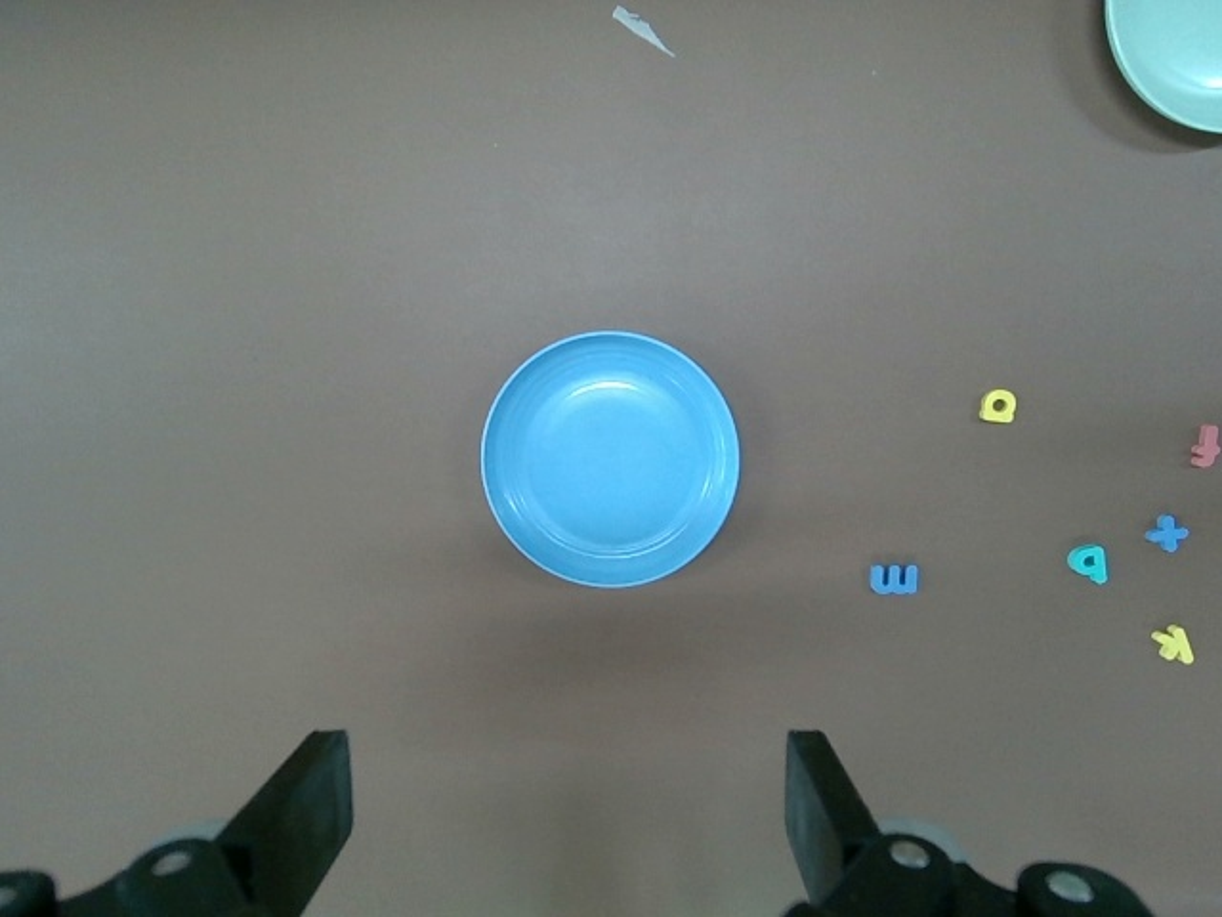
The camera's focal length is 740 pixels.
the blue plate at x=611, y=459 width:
8 in.
